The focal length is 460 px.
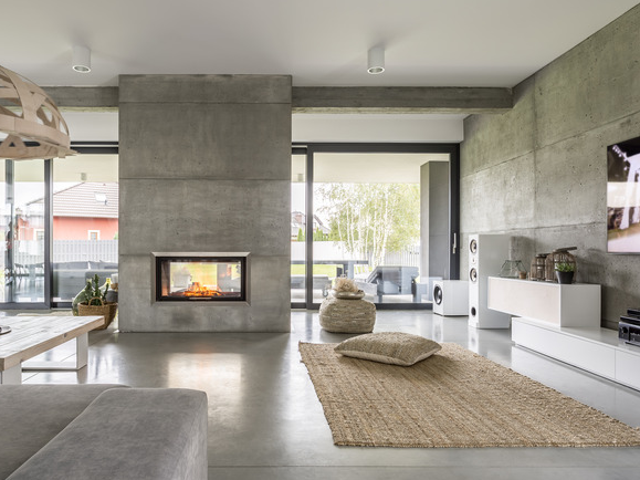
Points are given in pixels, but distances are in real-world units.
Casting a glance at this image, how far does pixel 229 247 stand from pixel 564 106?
385cm

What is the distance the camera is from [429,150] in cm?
727

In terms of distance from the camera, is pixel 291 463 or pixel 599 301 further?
pixel 599 301

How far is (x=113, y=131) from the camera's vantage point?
6.42m

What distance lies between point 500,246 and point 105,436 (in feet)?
18.8

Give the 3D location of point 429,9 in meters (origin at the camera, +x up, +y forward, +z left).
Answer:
(1.97, 4.01, -0.93)

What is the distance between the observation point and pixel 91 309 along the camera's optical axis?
499cm

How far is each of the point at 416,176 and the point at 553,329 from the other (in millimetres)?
3555

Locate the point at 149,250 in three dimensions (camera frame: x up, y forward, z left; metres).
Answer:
(-0.12, 5.19, 2.00)

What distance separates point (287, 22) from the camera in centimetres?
415

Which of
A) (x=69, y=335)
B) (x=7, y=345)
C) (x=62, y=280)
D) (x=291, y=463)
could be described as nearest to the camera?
(x=291, y=463)

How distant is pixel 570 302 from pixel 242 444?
3.35 m

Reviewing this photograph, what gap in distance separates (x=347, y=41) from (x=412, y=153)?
9.74 feet

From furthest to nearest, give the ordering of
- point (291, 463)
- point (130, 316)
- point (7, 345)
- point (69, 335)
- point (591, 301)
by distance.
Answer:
point (130, 316) → point (591, 301) → point (69, 335) → point (7, 345) → point (291, 463)

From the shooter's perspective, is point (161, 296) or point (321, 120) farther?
point (321, 120)

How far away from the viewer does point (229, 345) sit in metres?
4.51

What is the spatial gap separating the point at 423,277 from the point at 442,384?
13.5 ft

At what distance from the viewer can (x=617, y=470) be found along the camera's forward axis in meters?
2.15

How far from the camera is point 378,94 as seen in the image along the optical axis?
584cm

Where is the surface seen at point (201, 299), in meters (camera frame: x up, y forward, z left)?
(-0.71, 5.32, 1.41)

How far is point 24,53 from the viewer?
4505 millimetres

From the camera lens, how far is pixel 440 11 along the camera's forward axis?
4059 mm

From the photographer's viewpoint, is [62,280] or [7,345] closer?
[7,345]
